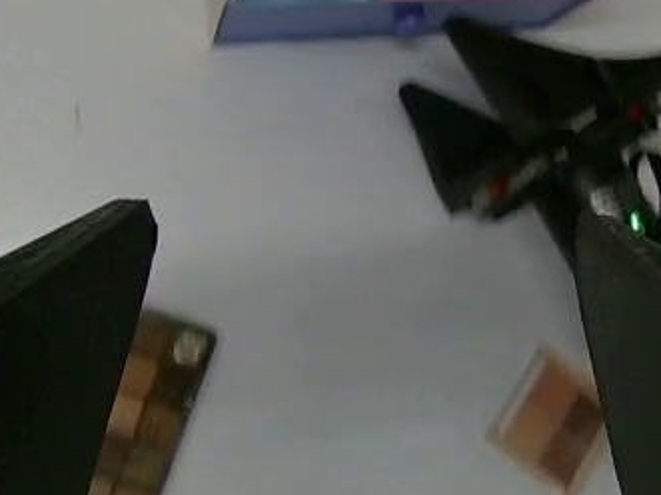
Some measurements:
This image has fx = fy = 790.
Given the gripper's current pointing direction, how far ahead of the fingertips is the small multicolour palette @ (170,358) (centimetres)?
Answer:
9.1
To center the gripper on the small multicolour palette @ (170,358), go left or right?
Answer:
left
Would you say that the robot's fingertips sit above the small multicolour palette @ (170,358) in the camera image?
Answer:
yes
